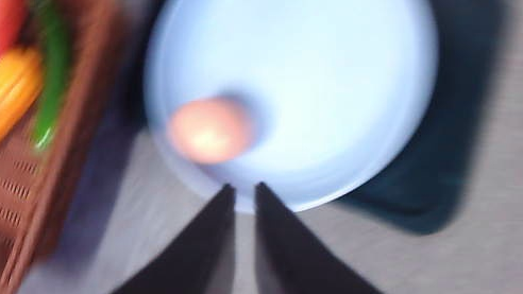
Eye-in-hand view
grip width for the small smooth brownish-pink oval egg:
59 mm
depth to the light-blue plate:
342 mm
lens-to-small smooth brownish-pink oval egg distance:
314 mm
